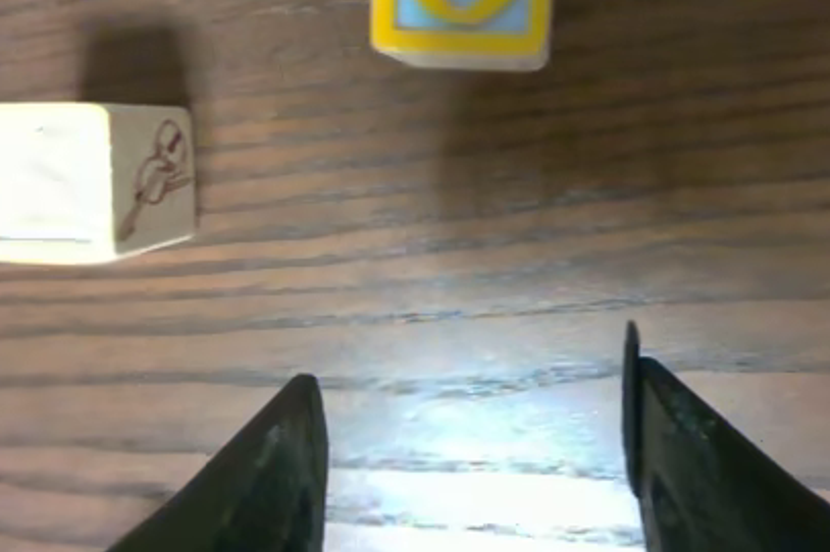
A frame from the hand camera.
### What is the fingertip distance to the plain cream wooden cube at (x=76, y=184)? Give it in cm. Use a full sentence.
The distance from the fingertips to the plain cream wooden cube at (x=76, y=184) is 8.4 centimeters.

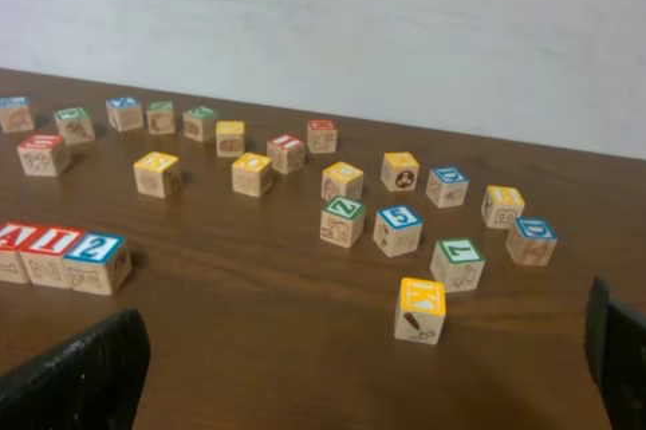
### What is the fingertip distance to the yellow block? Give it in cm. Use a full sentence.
The distance from the fingertips to the yellow block is 20.5 centimeters.

